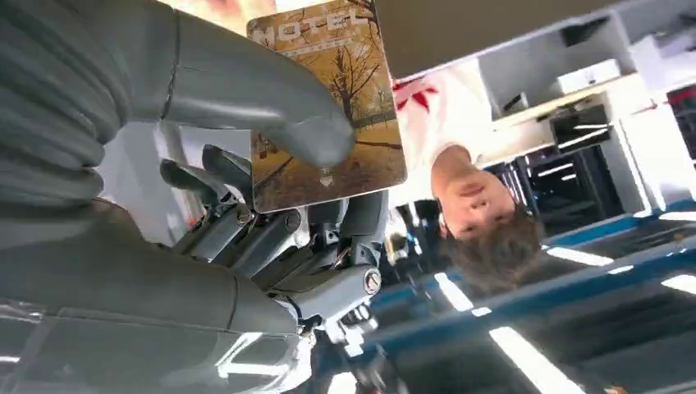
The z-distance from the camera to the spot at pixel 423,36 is 266 millimetres.
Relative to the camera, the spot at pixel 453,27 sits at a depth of 265 millimetres.
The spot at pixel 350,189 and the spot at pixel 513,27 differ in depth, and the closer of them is the spot at pixel 350,189.
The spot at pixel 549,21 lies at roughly 253 millimetres from the camera.
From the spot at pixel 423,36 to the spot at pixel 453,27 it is 23 millimetres.
